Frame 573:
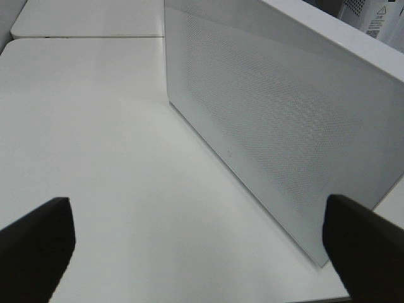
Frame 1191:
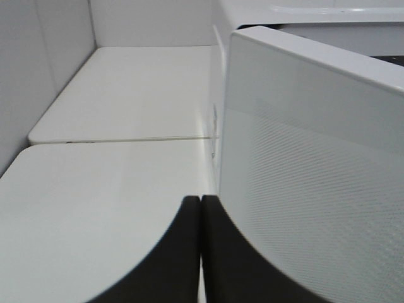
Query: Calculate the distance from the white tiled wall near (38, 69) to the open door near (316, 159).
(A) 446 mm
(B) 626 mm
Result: (B)
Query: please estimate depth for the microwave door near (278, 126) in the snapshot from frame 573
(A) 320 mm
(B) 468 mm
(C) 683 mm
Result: (A)
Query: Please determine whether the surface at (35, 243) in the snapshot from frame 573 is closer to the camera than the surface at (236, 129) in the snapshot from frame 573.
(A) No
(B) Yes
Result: (B)
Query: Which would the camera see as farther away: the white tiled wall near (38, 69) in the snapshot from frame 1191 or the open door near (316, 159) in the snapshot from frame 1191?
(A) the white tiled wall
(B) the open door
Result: (A)
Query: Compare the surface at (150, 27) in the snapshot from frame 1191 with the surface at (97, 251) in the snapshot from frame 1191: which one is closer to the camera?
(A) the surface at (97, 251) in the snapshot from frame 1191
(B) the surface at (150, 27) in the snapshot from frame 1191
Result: (A)
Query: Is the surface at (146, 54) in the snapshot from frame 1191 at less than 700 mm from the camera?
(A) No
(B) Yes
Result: (A)
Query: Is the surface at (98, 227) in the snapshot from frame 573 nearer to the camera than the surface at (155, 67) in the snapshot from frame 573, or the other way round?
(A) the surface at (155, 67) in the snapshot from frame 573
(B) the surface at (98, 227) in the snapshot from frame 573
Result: (B)
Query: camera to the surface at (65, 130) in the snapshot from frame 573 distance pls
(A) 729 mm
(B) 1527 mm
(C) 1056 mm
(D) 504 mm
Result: (D)
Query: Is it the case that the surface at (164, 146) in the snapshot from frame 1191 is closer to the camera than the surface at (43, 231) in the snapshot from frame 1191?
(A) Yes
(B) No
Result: (B)
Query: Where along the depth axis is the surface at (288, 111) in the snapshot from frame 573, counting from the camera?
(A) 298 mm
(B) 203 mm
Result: (A)
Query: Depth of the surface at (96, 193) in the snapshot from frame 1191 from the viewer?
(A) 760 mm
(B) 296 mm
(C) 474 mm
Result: (C)
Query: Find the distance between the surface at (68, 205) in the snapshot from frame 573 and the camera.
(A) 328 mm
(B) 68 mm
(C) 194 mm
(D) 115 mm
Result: (D)
